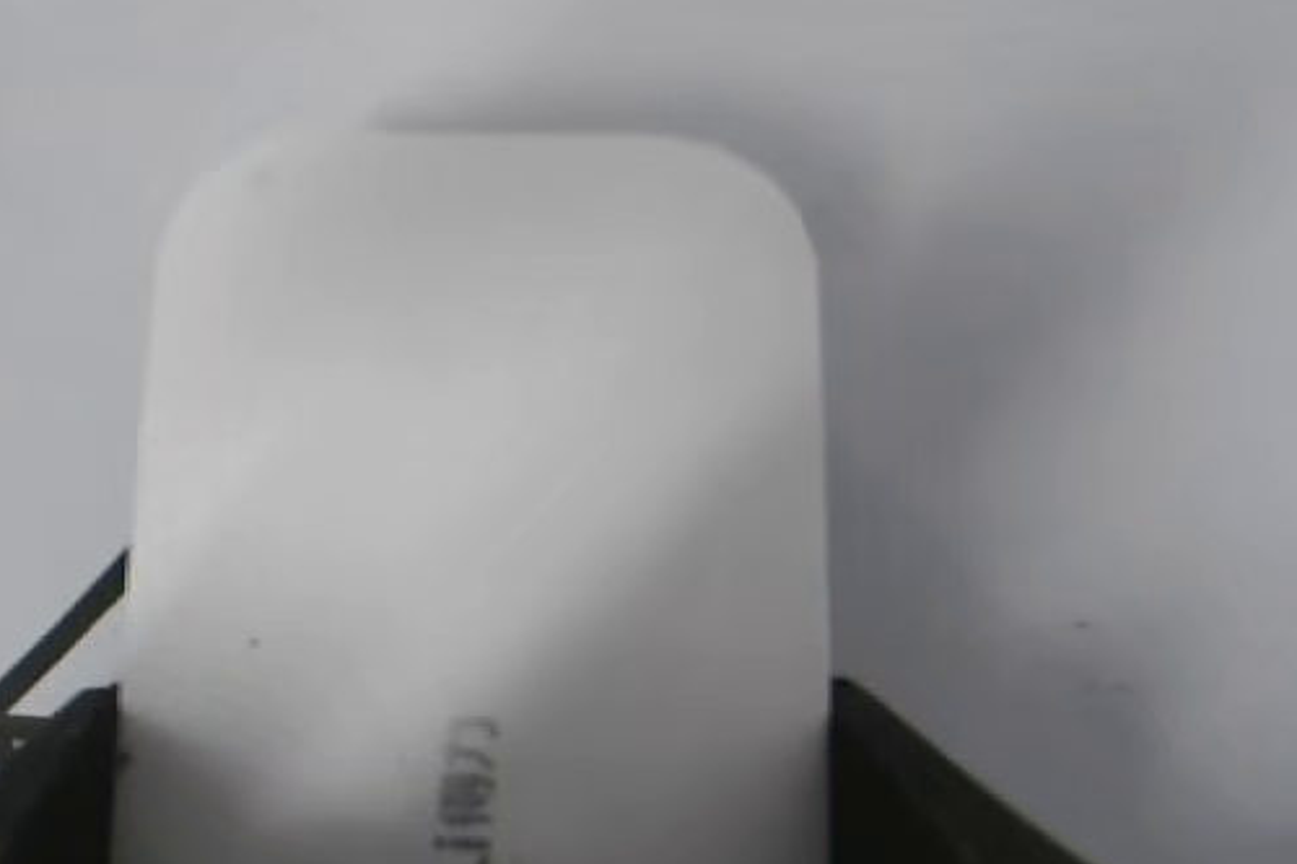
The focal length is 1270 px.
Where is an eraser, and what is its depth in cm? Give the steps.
Position in the image: (470, 675)
Endpoints: (128, 648), (828, 648)
Size in pixels = 828 - 128 = 700 px
Actual size ≈ 6.1 cm
Depth = focal length × actual size / size in pixels = 1270 × 6.1 / 700 = 11.1 cm
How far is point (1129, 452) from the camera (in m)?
0.16
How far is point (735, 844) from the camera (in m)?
0.11
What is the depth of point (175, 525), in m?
0.11
